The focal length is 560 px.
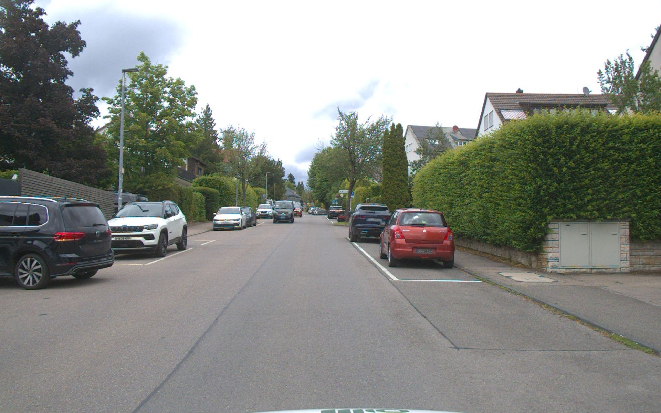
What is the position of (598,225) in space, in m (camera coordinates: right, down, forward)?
(6.41, 0.53, 13.58)

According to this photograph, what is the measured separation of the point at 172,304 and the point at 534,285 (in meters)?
6.93

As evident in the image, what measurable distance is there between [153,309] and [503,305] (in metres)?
5.47

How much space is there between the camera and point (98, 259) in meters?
10.7

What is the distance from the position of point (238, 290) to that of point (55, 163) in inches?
950

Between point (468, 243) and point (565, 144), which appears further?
point (468, 243)

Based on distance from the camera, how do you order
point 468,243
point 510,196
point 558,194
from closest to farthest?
point 558,194
point 510,196
point 468,243

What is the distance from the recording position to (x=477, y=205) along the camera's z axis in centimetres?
1717

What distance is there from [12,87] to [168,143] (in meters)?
8.65

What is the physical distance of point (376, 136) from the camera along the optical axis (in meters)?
46.0

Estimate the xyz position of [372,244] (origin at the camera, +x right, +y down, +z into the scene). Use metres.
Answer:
(1.48, 1.59, 22.54)

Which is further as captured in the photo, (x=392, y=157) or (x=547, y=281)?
(x=392, y=157)

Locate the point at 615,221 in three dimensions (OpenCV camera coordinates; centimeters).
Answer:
(685, 43, 1361)

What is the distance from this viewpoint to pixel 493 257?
16354 mm

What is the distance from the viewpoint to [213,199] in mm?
48289

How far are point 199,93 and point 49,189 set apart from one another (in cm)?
1814

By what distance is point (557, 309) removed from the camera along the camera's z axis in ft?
27.8

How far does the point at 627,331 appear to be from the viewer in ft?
22.6

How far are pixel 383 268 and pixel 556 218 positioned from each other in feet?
14.3

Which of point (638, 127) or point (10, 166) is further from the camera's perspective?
point (10, 166)

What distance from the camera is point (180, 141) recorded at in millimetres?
33925

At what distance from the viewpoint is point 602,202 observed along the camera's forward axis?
13.5m

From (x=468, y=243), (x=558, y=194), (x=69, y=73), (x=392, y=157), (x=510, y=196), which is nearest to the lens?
(x=558, y=194)
